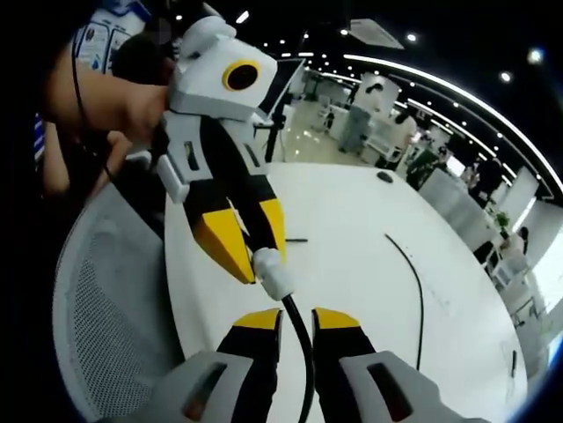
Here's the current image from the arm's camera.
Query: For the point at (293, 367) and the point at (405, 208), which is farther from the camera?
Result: It would be the point at (405, 208).
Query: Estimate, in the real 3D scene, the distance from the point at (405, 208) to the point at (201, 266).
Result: They're about 793 mm apart.
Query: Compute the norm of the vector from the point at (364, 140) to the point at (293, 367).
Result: Roughly 3548 mm in a straight line.
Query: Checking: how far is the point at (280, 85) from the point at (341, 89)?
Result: About 5431 mm.
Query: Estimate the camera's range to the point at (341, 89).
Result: Roughly 4396 mm from the viewpoint.
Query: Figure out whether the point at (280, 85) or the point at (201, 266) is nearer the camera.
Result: The point at (201, 266), by the look of it.
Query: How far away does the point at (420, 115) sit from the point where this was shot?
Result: Its depth is about 2331 mm.
